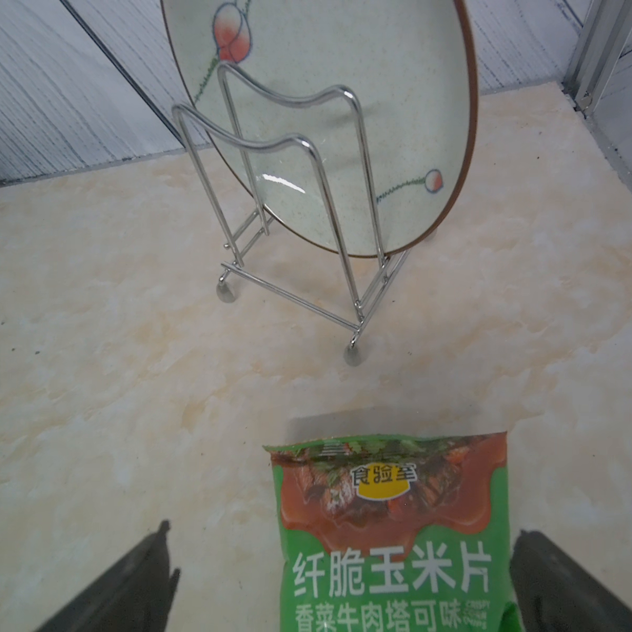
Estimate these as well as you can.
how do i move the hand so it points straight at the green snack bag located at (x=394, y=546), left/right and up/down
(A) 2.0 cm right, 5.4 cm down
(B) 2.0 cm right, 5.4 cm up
(A) 2.0 cm right, 5.4 cm down
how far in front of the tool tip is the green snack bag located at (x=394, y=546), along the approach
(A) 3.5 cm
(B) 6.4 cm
(A) 3.5 cm
